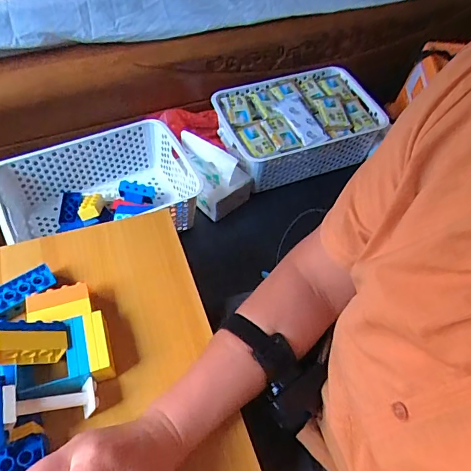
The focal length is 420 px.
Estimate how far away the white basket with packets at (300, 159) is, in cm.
84.8
